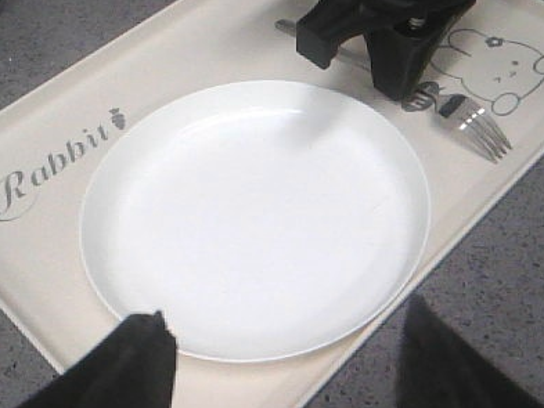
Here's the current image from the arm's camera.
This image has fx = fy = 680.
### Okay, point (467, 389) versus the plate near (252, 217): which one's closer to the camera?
point (467, 389)

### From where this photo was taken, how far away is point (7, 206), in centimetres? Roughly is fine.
39cm

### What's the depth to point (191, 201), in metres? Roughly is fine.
0.38m

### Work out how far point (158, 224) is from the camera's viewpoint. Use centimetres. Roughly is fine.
37cm

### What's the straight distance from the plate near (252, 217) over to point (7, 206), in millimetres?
141mm

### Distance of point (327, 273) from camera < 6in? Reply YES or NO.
NO

